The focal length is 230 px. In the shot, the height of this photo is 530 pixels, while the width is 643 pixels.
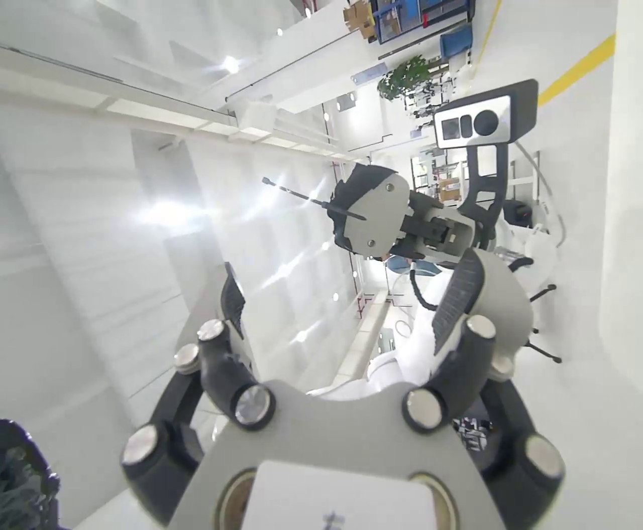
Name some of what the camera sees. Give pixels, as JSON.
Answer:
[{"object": "zip tie", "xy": [296, 193]}]

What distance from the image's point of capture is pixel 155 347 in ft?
11.847

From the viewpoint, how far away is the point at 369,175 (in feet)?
0.479

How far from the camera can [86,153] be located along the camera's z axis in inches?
119.47

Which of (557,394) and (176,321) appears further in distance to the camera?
(176,321)

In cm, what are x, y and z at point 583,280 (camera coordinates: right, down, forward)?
(170.7, 23.2, 157.5)

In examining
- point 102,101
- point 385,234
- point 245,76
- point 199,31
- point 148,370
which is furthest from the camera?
point 245,76

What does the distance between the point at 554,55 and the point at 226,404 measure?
282.1cm

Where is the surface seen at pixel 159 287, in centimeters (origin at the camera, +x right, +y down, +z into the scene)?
(-295.8, 65.3, 364.2)

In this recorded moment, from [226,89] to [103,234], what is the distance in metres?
3.901

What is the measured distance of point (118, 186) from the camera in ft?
10.781

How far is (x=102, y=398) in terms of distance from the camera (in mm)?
3009

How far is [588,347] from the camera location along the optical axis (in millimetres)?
1548

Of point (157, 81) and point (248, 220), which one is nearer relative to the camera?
point (157, 81)

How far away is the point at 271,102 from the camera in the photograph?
5112mm

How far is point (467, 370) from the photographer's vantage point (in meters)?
0.064

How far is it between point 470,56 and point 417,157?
8.303 ft

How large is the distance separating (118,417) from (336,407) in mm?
4907
